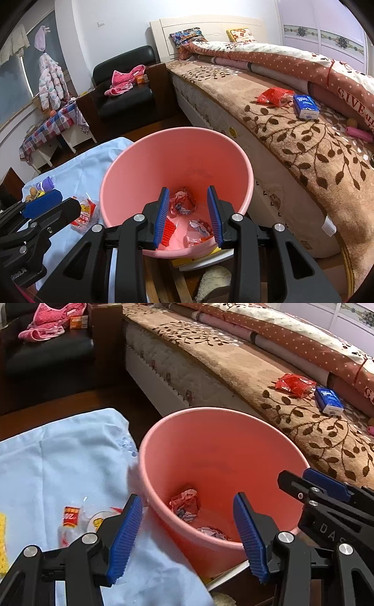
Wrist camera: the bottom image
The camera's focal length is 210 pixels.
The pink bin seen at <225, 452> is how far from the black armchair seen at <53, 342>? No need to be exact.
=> 48 in
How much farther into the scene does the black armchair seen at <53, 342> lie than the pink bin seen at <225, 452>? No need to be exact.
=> 22 in
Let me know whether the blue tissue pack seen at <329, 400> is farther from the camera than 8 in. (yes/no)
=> yes
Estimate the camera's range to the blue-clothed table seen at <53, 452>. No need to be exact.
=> 10 in
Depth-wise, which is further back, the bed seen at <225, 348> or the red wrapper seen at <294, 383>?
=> the bed
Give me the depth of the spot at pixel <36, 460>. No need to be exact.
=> 10 in
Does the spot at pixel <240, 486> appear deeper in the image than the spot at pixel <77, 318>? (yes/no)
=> no
